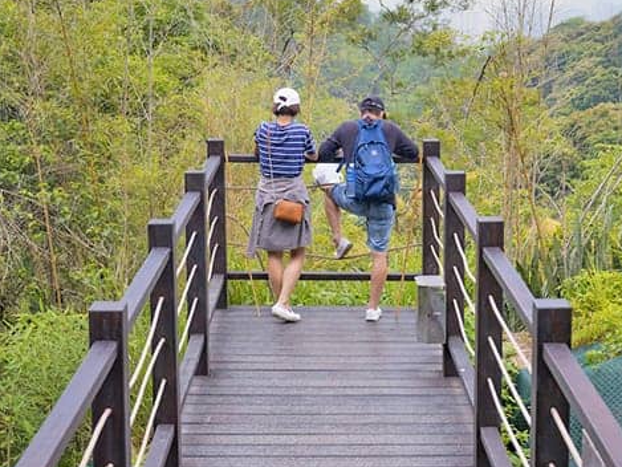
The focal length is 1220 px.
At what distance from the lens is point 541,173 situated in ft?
30.2

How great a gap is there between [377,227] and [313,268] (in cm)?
312

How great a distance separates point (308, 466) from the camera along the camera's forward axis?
4.54 meters

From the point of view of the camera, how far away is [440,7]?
18213mm

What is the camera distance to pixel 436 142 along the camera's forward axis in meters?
6.26

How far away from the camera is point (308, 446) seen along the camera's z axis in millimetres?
4746

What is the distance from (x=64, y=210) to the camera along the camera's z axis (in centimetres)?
996

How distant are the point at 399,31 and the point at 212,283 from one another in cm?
1174

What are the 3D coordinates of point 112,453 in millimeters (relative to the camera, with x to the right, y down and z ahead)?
(-505, 558, 3127)

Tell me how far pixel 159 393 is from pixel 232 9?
8.45 meters

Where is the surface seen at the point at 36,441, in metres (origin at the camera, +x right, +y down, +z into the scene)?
(-0.53, 0.40, 2.40)

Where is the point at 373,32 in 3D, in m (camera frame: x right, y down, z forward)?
(0.90, -2.89, 17.45)

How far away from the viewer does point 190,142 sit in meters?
9.19

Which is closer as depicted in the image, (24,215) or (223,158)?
(223,158)

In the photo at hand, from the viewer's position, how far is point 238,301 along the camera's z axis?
24.2 ft

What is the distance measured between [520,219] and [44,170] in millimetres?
3979

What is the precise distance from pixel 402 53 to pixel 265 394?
40.1 feet

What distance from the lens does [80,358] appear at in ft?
23.2

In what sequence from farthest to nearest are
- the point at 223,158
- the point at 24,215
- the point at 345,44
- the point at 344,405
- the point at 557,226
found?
1. the point at 345,44
2. the point at 24,215
3. the point at 557,226
4. the point at 223,158
5. the point at 344,405

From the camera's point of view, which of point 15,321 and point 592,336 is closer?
point 592,336

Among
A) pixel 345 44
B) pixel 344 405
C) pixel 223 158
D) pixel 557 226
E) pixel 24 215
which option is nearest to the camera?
pixel 344 405

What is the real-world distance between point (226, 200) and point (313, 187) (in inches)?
25.4

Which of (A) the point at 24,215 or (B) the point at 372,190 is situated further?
(A) the point at 24,215
